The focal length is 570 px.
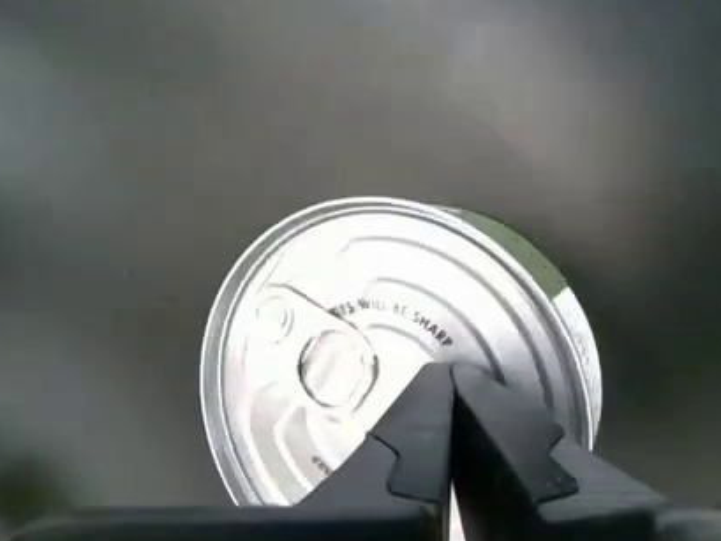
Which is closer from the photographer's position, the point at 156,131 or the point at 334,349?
the point at 334,349

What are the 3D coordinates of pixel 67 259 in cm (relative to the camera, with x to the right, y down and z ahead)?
(-10.0, -0.3, 20.3)

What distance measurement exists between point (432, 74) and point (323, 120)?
0.032 metres

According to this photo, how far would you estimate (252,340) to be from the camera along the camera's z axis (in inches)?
5.07

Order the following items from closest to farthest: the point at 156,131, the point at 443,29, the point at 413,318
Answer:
the point at 413,318 → the point at 443,29 → the point at 156,131

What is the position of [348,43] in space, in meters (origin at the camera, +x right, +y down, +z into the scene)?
(-0.003, -0.058, 0.147)

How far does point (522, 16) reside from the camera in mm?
127

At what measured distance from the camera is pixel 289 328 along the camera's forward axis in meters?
0.124

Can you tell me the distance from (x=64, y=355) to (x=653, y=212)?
0.637ft

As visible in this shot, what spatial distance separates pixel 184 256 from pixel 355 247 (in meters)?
0.080

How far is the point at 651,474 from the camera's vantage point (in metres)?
0.121

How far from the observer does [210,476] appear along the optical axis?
0.180 meters

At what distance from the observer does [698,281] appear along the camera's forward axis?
0.114 m

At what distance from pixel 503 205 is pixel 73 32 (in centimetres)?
15.3

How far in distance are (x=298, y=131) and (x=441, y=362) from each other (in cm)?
7.9

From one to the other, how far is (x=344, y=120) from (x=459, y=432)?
0.092 m

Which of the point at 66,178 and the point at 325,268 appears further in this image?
the point at 66,178

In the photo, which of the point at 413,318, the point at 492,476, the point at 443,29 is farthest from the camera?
the point at 443,29

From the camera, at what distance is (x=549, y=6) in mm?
124

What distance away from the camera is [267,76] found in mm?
160

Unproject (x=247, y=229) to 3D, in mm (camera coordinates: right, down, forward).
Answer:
(-32, -11, 166)

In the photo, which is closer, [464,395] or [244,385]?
[464,395]

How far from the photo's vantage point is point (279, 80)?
15.8 cm
